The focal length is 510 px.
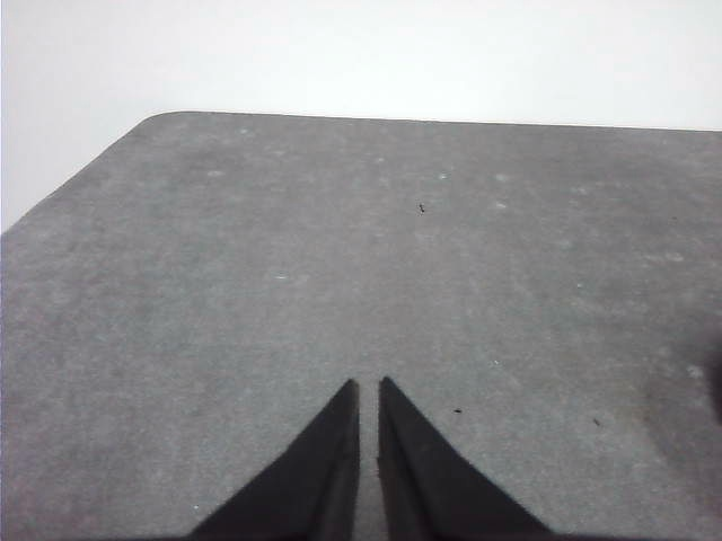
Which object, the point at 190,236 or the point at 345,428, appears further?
the point at 190,236

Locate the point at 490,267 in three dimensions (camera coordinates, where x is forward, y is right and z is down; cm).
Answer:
(39.6, 9.3, -0.3)

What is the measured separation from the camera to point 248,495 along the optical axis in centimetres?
7.6

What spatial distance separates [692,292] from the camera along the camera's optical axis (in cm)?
37.7

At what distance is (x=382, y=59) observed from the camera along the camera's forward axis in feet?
2.205

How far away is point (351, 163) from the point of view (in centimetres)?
56.7

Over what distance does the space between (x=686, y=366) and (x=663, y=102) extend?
539 millimetres

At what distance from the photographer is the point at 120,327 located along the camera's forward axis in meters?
0.320

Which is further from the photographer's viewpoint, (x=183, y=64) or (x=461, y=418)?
(x=183, y=64)

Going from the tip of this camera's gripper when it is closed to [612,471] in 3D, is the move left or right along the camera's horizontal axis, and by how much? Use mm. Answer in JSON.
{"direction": "right", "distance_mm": 114}

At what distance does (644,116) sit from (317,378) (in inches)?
25.92

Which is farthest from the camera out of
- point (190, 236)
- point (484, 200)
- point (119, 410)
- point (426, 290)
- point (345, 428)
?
point (484, 200)

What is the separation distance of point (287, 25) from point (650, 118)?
51.2 centimetres

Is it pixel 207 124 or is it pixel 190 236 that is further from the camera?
pixel 207 124

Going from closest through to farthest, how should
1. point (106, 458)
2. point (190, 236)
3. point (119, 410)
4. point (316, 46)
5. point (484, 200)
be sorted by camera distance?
point (106, 458) → point (119, 410) → point (190, 236) → point (484, 200) → point (316, 46)

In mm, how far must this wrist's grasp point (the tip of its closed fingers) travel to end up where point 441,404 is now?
163

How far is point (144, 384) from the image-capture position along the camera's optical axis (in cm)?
28.1

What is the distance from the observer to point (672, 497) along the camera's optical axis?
23.5 centimetres

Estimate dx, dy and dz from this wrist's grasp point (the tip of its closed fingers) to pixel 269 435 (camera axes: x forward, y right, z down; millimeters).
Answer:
(132, -51, 52)

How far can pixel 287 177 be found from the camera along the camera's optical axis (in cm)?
52.9

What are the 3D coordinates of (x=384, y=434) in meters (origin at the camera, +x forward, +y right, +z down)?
(0.104, 0.003, 0.033)

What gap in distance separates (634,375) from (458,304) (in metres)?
0.114

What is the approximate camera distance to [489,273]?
390mm

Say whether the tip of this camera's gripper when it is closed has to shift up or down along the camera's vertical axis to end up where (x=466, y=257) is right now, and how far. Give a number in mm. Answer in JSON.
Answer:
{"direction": "up", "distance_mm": 40}

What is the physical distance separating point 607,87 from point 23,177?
82.3 cm

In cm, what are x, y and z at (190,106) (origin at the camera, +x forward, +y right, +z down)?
(69.8, -24.4, -22.4)

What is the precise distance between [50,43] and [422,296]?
60.8 centimetres
